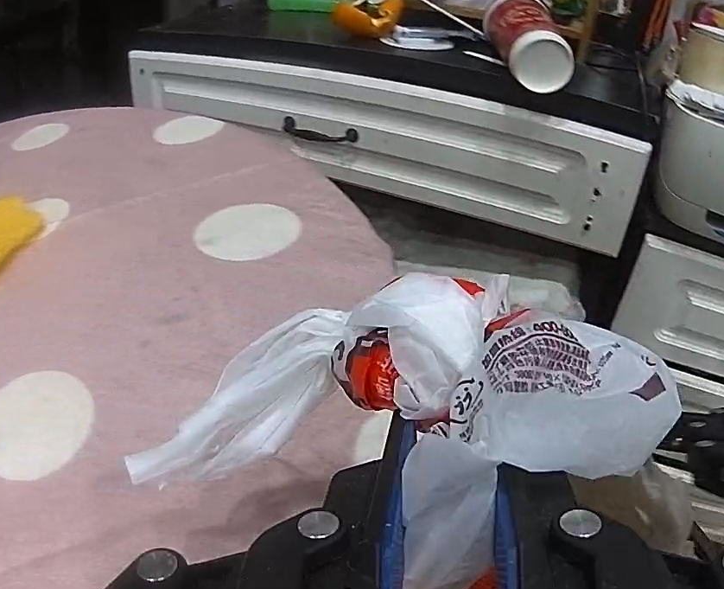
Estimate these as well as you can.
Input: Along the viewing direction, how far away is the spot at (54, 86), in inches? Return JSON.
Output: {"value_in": 48.9}
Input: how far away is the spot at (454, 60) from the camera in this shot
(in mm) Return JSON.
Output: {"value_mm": 570}
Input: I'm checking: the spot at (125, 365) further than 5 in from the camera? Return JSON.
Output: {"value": true}
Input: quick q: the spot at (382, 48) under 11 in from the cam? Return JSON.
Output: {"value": false}
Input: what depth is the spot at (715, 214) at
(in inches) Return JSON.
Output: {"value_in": 19.5}
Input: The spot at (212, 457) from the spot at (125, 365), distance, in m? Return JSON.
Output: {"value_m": 0.125}
